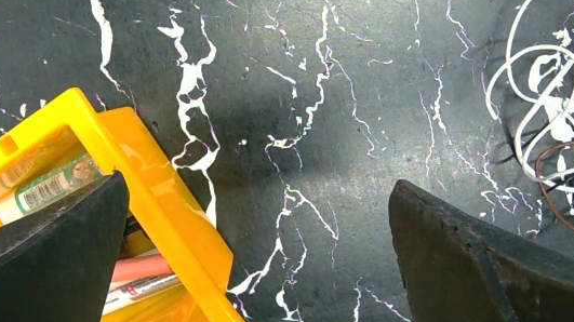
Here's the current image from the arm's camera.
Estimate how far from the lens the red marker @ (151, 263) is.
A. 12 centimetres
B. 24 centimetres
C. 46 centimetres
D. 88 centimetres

B

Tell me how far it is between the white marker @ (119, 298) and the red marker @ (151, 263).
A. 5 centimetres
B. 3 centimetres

B

